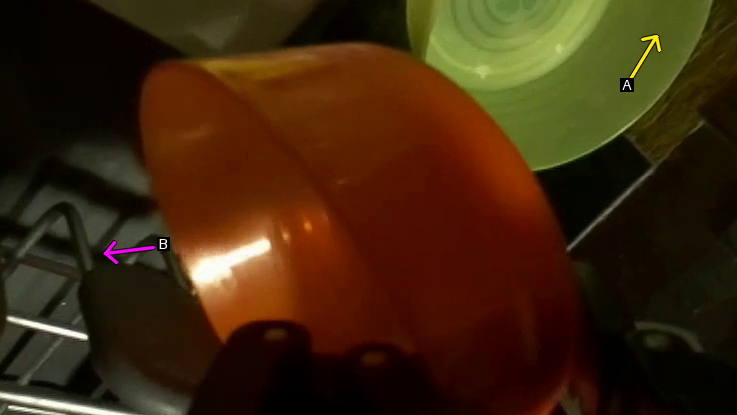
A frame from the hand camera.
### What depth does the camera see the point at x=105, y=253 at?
28.3 centimeters.

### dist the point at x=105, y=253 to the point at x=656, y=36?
23.5 centimeters.

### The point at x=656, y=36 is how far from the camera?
30.1 centimeters.

